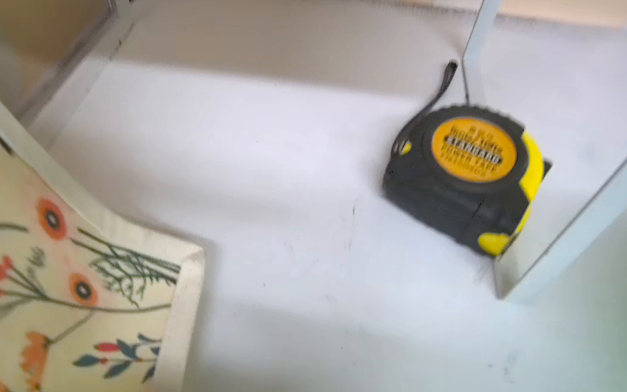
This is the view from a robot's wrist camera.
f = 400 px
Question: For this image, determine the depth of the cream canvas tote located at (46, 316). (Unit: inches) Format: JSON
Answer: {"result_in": 4.5}

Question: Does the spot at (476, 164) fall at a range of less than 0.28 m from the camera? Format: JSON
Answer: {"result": true}

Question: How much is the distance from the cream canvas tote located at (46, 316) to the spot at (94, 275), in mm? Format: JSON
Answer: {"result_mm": 30}

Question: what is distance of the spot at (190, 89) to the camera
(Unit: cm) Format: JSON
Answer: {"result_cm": 29.4}

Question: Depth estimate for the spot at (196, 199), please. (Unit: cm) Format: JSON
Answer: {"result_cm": 22.8}

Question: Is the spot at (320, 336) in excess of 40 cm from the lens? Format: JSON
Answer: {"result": false}

